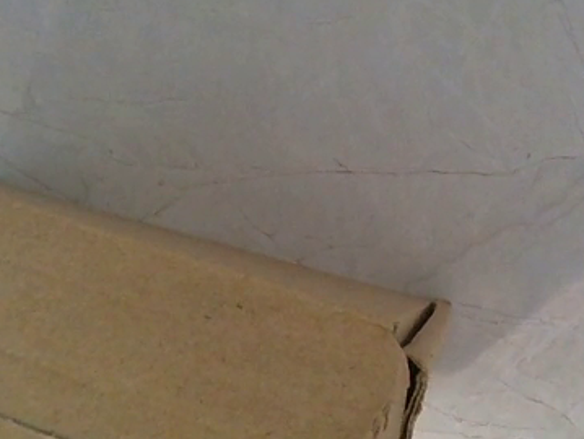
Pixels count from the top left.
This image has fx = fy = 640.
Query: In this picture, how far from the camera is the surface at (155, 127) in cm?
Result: Around 26.2 centimeters
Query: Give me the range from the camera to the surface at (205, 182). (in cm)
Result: Around 25.7 centimeters
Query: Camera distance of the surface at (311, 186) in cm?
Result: Around 24.5 centimeters
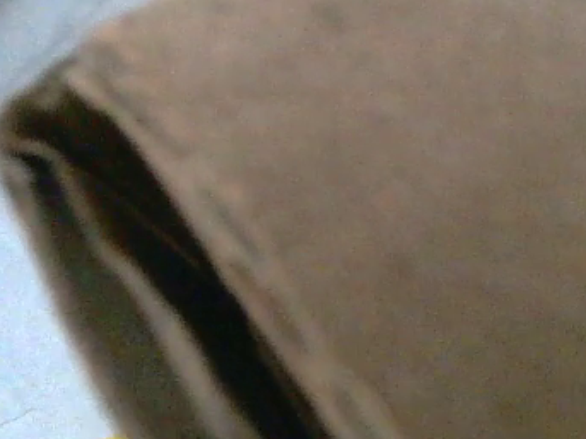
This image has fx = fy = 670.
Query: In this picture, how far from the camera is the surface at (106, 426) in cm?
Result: Around 15.6 centimeters
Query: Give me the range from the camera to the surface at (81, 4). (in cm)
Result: Around 17.2 centimeters
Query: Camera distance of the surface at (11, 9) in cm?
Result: Around 17.2 centimeters
